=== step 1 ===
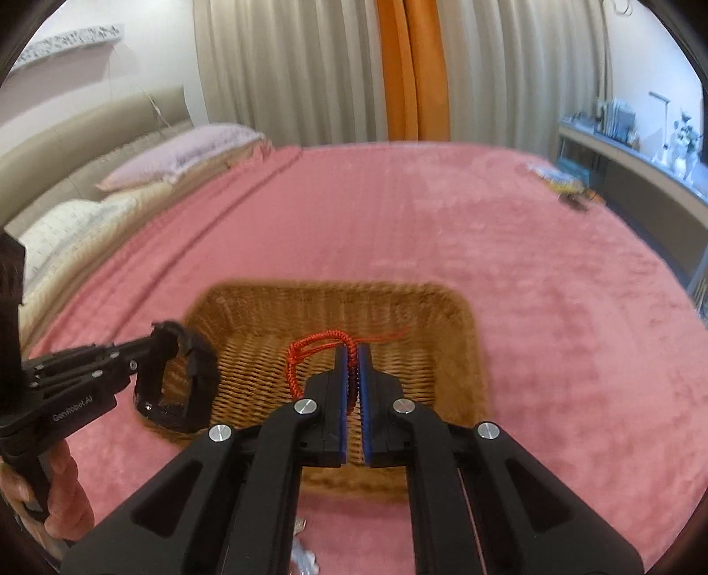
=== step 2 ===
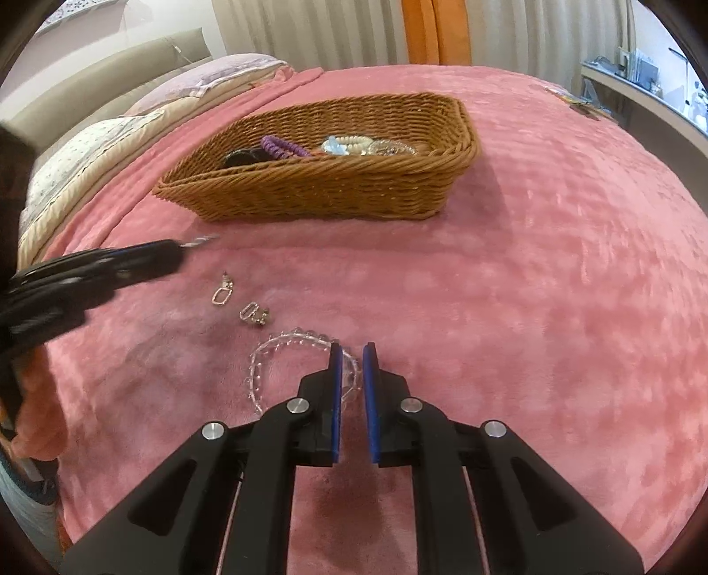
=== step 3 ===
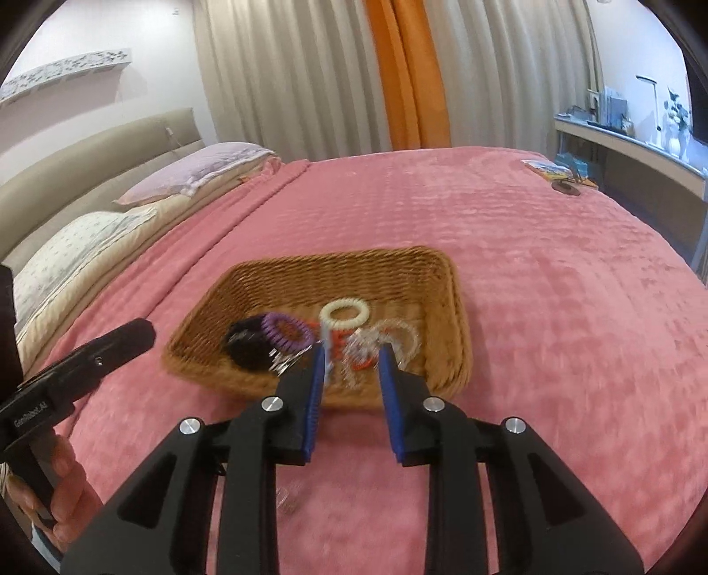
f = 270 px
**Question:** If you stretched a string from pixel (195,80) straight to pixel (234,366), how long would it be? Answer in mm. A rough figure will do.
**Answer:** Looks like 2392mm.

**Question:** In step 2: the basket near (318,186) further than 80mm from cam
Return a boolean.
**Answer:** True

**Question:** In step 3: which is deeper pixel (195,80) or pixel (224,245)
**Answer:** Farther: pixel (195,80)

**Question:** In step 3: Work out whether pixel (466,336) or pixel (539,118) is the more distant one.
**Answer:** I think pixel (539,118).

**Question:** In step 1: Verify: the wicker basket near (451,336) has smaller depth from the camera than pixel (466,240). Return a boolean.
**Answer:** True

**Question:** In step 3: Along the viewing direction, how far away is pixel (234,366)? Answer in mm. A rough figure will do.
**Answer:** Roughly 274mm.

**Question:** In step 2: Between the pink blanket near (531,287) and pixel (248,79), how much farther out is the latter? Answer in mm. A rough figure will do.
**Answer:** Just about 704mm.

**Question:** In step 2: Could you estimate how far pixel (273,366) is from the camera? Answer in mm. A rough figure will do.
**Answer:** About 137mm.

